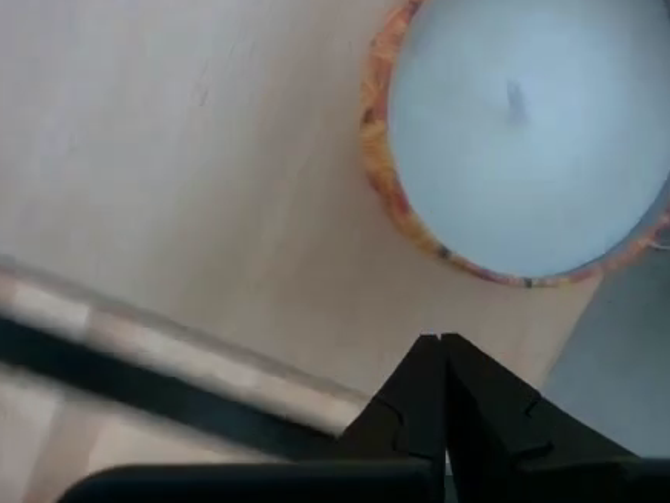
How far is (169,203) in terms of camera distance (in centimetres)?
26.8

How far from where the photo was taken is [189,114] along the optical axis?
257 millimetres

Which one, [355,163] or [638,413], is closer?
[355,163]

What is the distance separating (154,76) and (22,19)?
61 millimetres

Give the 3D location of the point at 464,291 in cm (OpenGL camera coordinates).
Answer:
(7.5, -2.3, -27.8)

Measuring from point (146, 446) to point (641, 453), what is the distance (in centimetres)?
137.4

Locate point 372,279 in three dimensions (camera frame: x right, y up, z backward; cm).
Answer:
(2.2, -1.6, -27.8)

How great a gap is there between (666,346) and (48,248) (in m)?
1.336

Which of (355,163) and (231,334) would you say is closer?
(355,163)

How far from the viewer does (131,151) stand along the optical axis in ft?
0.859

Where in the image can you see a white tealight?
(538,122)

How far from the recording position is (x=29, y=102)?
0.257 metres

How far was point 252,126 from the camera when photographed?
0.258 meters

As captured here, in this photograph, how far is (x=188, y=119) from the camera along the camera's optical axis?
0.844ft

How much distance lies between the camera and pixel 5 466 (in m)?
0.310

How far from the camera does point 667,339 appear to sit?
3.764ft

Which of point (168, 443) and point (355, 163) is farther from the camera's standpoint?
point (168, 443)

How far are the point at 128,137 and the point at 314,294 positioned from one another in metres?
0.123
